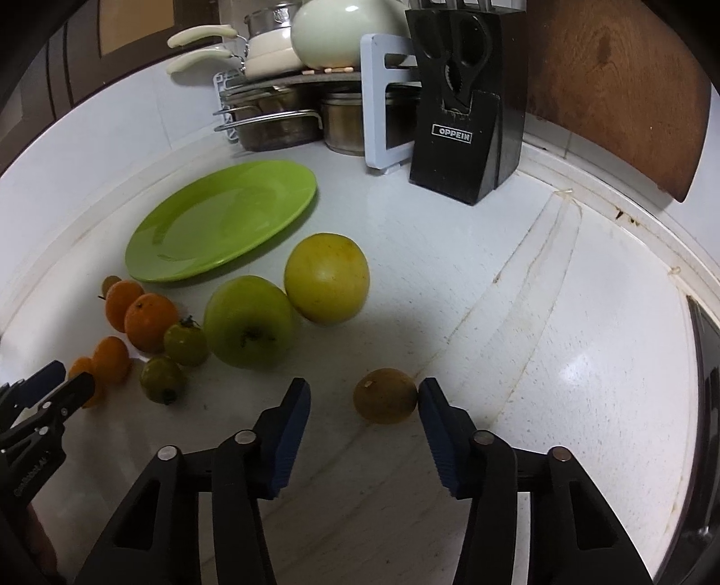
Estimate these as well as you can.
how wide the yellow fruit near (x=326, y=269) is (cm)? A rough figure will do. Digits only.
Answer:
5
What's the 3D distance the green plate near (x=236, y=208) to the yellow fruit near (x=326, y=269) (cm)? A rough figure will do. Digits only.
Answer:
19
